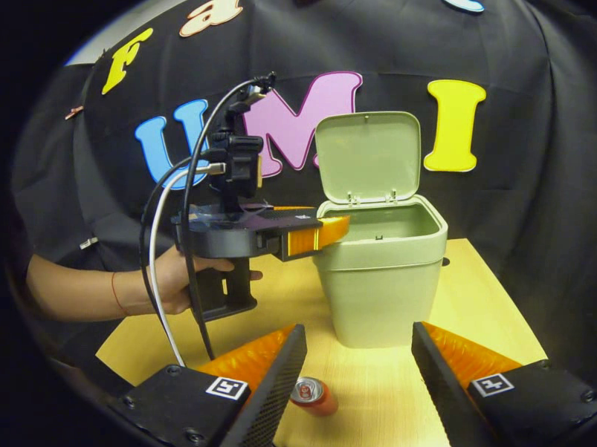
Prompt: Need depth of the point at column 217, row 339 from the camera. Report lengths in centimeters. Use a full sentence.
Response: Seen from the camera, the point at column 217, row 339 lies at a depth of 51.7 centimeters.

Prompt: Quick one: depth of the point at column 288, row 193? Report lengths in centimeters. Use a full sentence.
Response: The range from the camera to the point at column 288, row 193 is 74.4 centimeters.

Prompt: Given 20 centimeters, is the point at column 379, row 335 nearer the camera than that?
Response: nope

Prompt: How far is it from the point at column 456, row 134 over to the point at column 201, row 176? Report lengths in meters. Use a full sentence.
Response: In the real scene, the point at column 456, row 134 and the point at column 201, row 176 are separated by 0.788 meters, point to point.

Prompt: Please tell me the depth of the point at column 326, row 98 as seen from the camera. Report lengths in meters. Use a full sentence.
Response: Seen from the camera, the point at column 326, row 98 lies at a depth of 0.542 meters.

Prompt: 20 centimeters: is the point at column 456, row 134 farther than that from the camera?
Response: yep

